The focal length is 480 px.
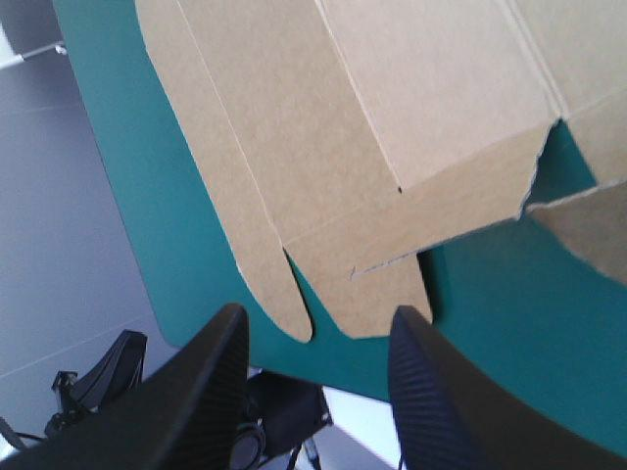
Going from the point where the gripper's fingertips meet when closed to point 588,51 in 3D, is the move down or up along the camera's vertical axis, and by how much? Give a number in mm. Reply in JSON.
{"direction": "up", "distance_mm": 103}

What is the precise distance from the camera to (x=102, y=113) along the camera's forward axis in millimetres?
732

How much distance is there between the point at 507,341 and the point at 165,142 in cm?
44.7

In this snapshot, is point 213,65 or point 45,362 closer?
point 213,65

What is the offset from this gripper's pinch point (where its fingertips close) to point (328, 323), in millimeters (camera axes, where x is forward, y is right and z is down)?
(300, 13, 65)

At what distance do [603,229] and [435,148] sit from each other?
124mm

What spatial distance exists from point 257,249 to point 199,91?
0.167m

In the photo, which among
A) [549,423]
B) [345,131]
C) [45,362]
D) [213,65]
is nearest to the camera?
[549,423]

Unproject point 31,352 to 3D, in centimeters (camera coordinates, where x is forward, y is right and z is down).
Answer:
(185.3, -106.3, 53.0)

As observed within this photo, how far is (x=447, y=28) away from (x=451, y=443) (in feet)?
0.773

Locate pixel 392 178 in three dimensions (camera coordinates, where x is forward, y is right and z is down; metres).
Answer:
(0.315, 0.052, -0.022)

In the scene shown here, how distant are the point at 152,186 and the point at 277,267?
282 millimetres

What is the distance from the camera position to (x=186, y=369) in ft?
0.284

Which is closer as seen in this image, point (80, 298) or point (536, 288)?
point (536, 288)

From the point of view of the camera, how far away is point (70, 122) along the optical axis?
1890 mm

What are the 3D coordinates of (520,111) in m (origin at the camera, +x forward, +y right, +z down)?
(0.242, 0.103, -0.050)

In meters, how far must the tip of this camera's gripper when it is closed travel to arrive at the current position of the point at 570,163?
0.172

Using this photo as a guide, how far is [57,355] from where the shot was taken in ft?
6.232

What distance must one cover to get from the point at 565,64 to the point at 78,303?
204.2 cm

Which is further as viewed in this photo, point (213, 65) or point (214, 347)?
point (213, 65)

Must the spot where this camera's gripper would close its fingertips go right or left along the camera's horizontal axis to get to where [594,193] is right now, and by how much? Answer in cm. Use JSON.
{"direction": "right", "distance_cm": 9.2}

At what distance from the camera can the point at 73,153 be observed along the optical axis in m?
1.902

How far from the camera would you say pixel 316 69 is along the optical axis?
13.53 inches

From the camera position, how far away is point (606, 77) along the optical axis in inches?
8.29

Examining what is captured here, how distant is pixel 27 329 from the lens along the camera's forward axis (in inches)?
72.51

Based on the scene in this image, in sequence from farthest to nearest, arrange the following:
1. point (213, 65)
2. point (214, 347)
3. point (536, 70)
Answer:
1. point (213, 65)
2. point (536, 70)
3. point (214, 347)

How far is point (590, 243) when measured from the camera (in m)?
0.181
